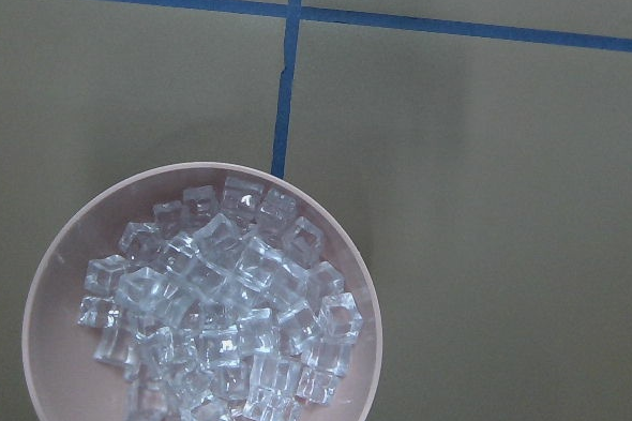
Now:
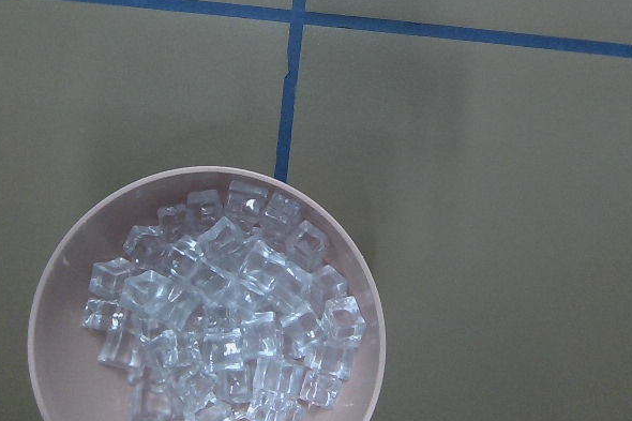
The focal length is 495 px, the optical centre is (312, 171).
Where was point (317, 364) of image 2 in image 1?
[314, 361]
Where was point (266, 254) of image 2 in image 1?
[262, 250]
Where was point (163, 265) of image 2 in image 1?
[159, 261]
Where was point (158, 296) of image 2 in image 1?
[153, 293]
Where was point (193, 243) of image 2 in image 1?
[189, 240]
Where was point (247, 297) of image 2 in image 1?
[244, 293]
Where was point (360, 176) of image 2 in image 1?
[357, 172]
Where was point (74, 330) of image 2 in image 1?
[69, 328]
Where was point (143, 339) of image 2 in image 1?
[138, 336]
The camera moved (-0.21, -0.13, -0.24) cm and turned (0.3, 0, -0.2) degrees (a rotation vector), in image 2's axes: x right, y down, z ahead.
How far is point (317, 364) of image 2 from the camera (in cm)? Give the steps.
Same point in image 1: (314, 361)
Lens distortion: small
Without the rotation = (314, 361) rotated by (-0.3, 0, 0.2) degrees = (313, 364)
Shift in x = 313 - 317 = -4 px, too small to triangulate
Estimated depth ≈ 32.3 cm
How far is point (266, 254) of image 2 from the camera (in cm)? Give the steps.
Same point in image 1: (262, 250)
Lens distortion: small
Without the rotation = (262, 250) rotated by (-0.3, 0, 0.2) degrees = (262, 252)
Shift in x = 262 - 266 = -4 px, too small to triangulate
Estimated depth ≈ 32.1 cm
